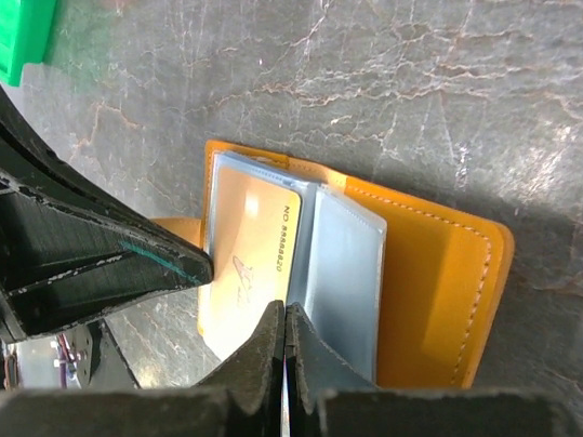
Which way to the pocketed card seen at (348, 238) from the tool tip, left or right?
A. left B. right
B.
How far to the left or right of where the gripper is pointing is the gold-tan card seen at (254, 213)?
left by 1.1 cm
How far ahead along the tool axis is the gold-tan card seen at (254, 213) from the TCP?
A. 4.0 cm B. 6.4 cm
A.
